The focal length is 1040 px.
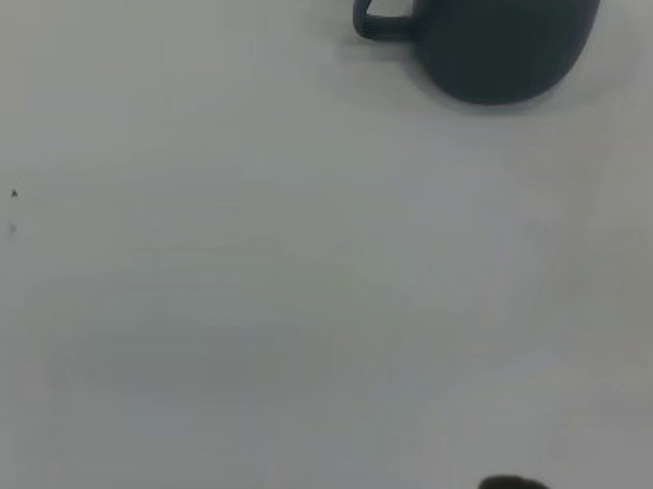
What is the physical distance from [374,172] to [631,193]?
14.0cm

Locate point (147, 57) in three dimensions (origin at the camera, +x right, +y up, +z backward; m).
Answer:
(-0.103, 0.108, -0.607)

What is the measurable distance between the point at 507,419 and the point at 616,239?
0.12m

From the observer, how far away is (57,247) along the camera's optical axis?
0.54m

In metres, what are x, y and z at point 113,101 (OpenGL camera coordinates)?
(-0.120, 0.081, -0.590)

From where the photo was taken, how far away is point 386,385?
0.52m

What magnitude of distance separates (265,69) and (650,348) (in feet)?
0.86

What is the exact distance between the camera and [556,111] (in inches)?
24.04

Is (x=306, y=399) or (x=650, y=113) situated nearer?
(x=306, y=399)

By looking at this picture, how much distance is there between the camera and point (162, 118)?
23.11 inches

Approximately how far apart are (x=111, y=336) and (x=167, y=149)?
0.12 m

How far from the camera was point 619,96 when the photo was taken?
0.62m

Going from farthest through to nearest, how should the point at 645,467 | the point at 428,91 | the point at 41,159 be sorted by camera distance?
the point at 428,91, the point at 41,159, the point at 645,467

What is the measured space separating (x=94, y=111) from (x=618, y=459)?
33.2cm

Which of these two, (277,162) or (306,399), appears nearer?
(306,399)

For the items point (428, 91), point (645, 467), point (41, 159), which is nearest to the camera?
point (645, 467)

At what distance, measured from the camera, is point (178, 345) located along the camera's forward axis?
52.0 cm

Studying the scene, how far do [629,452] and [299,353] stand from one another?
166 millimetres

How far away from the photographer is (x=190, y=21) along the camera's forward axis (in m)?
0.62

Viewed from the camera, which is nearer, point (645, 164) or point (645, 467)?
point (645, 467)

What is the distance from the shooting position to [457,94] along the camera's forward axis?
60.8 centimetres

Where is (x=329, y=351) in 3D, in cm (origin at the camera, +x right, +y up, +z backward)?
(0.2, -5.4, -52.6)

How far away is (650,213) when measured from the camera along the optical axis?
1.908 ft
